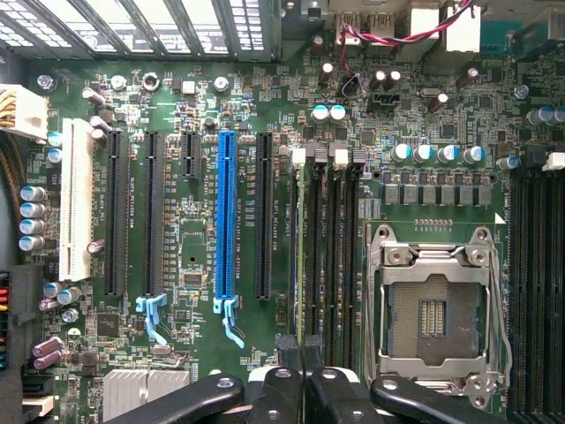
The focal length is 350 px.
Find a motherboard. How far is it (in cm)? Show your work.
Location: (230, 208)
Edge pixels: (24, 237), (510, 229)
Size in the image = sqrt((510 - 24)**2 + (237 - 229)**2) = 486 px
Physical size ~ 27.2 cm
Depth = focal length * physical size / size in the image = 350 * 27.2 / 486 = 19.6 cm
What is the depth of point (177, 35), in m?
0.176
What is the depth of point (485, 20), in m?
0.183
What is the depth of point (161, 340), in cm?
18.2
